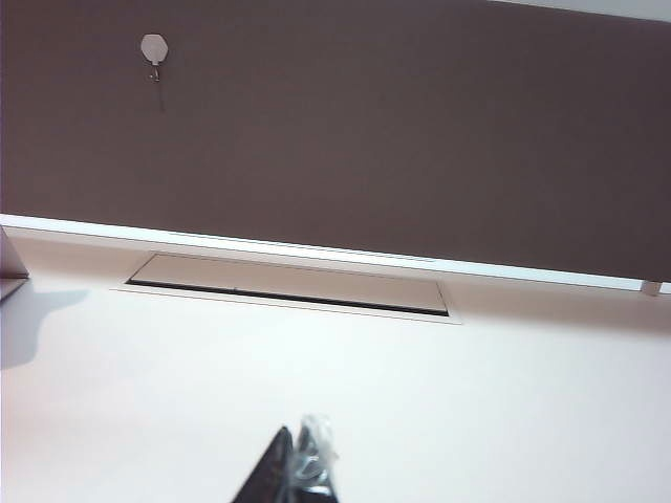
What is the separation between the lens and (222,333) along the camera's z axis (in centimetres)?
46.6

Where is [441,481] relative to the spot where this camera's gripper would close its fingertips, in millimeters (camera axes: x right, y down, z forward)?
(76, 118, 225)

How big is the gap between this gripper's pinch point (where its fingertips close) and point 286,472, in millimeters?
8

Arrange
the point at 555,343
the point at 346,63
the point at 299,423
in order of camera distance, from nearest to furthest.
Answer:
the point at 299,423, the point at 555,343, the point at 346,63

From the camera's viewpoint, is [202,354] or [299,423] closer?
[299,423]

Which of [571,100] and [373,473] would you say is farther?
[571,100]

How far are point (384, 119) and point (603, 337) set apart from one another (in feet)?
1.177

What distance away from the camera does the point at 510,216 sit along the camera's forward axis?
0.639 meters

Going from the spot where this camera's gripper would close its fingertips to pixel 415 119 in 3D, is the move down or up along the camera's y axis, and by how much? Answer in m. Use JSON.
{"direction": "up", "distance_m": 0.198}

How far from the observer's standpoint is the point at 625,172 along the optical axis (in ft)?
2.016

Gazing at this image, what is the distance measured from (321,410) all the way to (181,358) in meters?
0.136

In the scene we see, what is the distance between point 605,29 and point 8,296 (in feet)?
2.350

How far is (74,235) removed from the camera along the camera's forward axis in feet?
2.163

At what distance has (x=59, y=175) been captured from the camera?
0.624m

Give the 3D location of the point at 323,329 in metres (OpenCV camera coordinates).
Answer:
(-0.019, 0.082, 0.492)

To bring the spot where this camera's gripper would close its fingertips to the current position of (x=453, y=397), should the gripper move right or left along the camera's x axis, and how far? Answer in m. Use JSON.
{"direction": "right", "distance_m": 0.104}

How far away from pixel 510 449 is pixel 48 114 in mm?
629

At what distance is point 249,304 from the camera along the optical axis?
52.7 centimetres

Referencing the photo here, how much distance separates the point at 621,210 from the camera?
2.079 ft

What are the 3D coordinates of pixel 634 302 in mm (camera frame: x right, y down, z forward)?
(395, 71, 646)

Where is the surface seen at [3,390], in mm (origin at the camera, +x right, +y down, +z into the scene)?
(-255, 106, 360)

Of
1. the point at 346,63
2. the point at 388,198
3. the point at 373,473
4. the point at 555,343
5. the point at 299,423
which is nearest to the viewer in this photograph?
the point at 373,473

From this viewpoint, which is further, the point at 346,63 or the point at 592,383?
the point at 346,63

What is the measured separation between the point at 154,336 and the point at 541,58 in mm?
525

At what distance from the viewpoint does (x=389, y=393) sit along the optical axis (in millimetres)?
403

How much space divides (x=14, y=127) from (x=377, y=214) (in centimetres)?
47.5

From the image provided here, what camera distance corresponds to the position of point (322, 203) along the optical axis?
2.079 ft
